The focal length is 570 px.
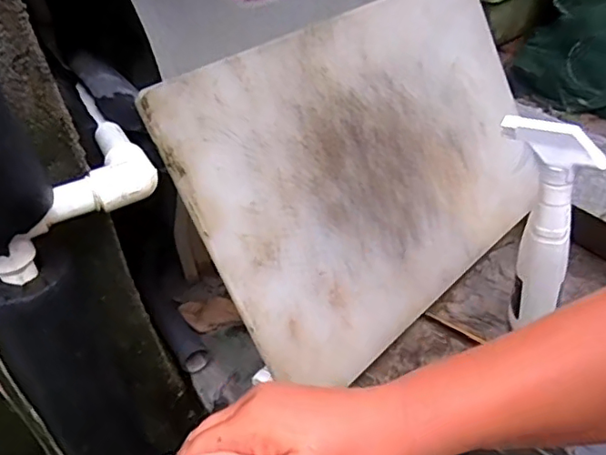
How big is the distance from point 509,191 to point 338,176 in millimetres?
333

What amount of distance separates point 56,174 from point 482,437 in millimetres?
362

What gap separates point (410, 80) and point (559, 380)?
0.496m

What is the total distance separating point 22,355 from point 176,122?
0.767 feet

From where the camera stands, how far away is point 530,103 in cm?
132.9

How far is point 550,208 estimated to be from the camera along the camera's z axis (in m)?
0.564

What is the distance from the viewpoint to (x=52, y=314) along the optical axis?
427mm

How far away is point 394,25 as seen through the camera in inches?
28.04

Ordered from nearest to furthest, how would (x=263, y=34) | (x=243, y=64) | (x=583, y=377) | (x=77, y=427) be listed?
(x=583, y=377)
(x=77, y=427)
(x=243, y=64)
(x=263, y=34)

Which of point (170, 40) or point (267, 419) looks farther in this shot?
point (170, 40)

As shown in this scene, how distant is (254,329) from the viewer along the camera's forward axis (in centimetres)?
55.4

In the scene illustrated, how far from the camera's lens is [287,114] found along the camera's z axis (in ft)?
1.978

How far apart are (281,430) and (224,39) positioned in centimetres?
47.4

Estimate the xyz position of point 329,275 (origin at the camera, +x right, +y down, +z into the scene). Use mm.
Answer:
(29, 51, 617)

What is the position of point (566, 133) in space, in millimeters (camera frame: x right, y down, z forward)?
(241, -86, 530)

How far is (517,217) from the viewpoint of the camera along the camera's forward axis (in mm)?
831

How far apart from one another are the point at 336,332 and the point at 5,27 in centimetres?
41.2

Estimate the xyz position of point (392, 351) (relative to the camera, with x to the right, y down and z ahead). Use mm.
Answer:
(106, 146, 681)

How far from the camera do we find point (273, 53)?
601mm

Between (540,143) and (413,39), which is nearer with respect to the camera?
(540,143)

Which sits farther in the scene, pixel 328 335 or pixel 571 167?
pixel 328 335

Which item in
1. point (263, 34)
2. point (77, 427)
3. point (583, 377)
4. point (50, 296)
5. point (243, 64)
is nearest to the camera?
point (583, 377)

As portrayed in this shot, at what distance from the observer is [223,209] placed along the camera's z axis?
54.2cm
